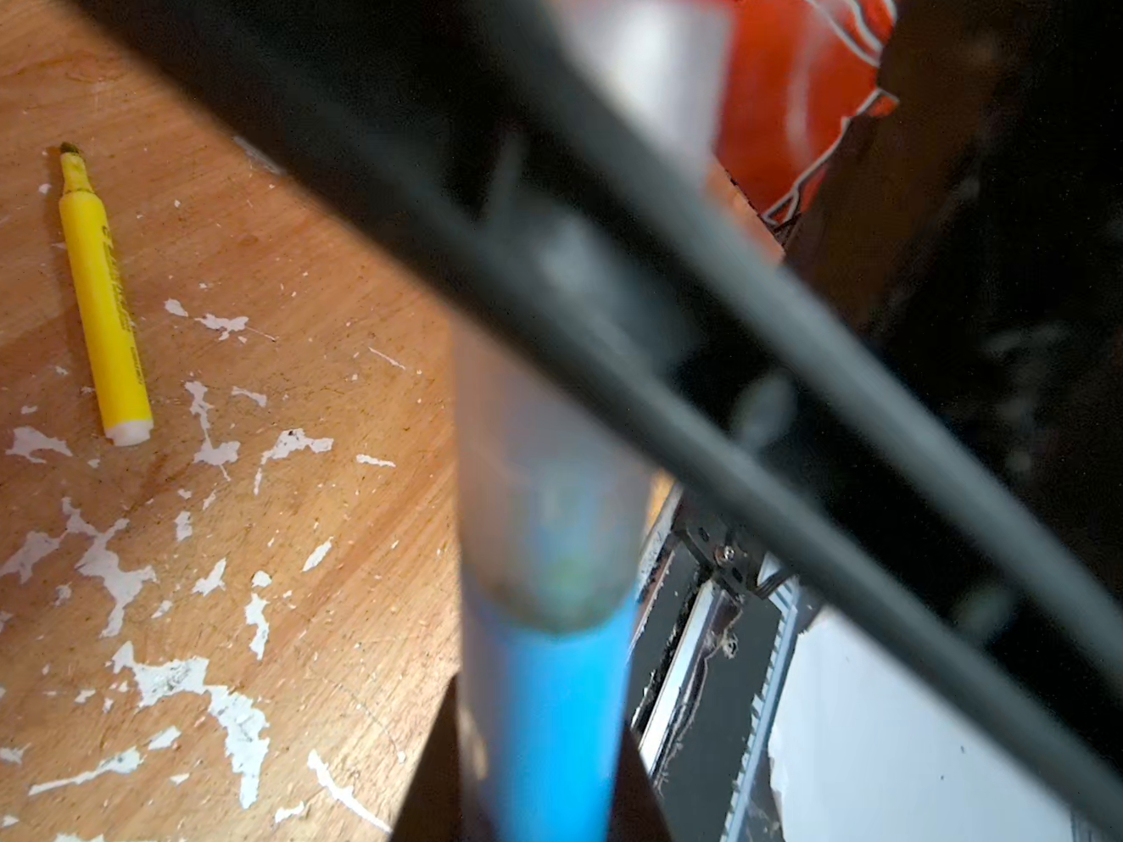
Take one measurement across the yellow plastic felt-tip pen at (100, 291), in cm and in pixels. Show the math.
Physical size ≈ 12.4 cm
Edge pixels: (70, 143), (132, 444)
Apparent size = √((132 − 70)² + (444 − 143)²) = 307 px
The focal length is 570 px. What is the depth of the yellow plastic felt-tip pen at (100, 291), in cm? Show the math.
Depth = focal length × physical size / apparent size = 570 × 12.4 / 307 = 23.0 cm
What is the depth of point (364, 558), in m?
0.258
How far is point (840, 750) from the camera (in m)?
0.378
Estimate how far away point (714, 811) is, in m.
0.313
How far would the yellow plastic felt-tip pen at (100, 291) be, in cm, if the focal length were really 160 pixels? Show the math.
Depth = focal length × physical size / apparent size = 160 × 12.4 / 307 = 6.5 cm
